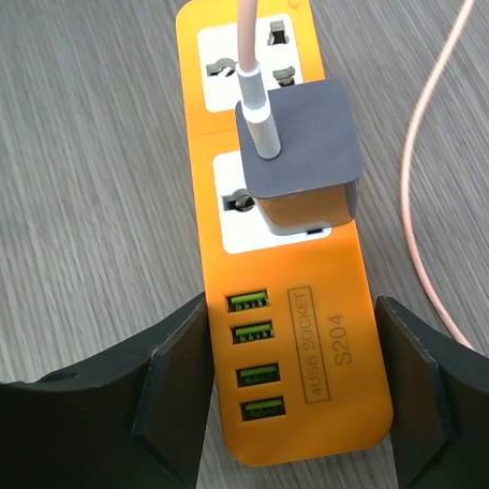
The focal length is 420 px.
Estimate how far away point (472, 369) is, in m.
0.08
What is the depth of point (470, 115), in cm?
17.3
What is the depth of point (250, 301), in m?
0.12
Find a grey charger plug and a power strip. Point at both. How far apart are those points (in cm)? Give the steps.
Grey charger plug: pixel (302, 190), depth ≈ 9.5 cm
Power strip: pixel (302, 383), depth ≈ 11.7 cm
Difference in the image plane ≈ 5.0 cm
Depth difference = 11.7 − 9.5 = 2.2 cm
Total distance = √(difference in the image plane² + depth difference²) = √(5.0² + 2.2²) = 5.5 cm
